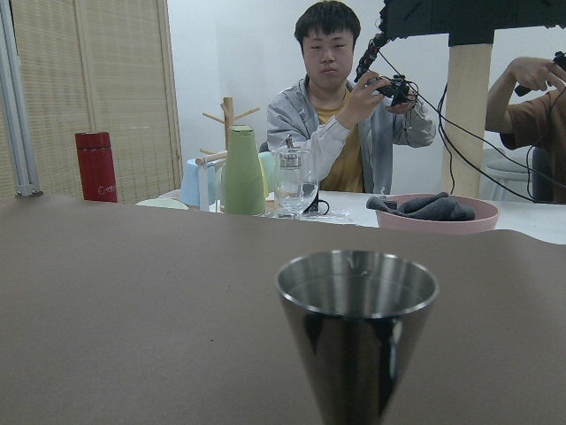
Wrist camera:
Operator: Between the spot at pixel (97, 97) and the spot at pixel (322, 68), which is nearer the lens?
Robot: spot at pixel (322, 68)
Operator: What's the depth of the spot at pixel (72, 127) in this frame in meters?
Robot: 1.49
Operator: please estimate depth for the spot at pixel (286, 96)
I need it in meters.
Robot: 1.36
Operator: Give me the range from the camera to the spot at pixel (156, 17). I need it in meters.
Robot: 1.80
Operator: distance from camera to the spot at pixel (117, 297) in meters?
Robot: 0.37
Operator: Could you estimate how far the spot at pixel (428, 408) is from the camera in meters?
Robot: 0.23
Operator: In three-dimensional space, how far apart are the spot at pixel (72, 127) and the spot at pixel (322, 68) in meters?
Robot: 0.93
